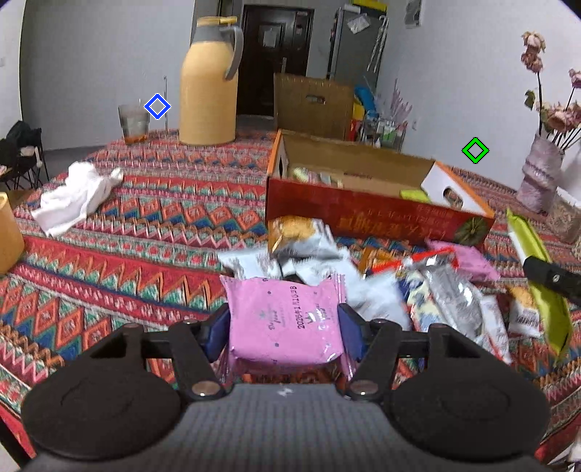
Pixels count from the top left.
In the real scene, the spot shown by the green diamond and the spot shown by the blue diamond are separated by 281.6 cm, point to point.
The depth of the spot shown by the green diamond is 107.2 cm.
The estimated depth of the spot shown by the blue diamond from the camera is 235.8 cm.
